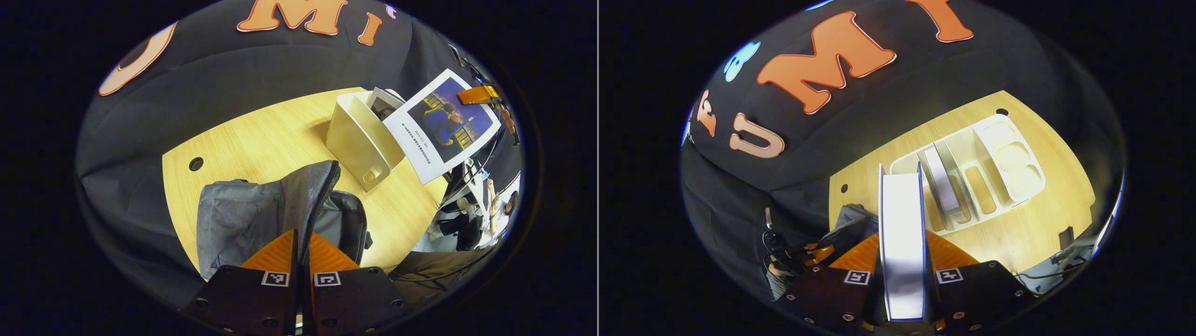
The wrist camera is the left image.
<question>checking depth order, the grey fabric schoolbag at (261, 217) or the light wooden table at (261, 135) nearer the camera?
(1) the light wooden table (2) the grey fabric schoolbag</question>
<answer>2</answer>
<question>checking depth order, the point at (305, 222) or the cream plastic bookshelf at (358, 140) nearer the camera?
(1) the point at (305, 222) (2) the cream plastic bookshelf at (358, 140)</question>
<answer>1</answer>
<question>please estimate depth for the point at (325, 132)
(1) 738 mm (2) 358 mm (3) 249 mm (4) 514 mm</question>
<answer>4</answer>
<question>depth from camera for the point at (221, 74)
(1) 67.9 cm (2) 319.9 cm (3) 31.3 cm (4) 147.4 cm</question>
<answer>3</answer>
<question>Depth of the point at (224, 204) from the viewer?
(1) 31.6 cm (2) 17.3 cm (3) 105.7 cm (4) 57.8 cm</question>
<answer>1</answer>
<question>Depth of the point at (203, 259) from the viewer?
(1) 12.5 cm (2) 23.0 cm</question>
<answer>2</answer>
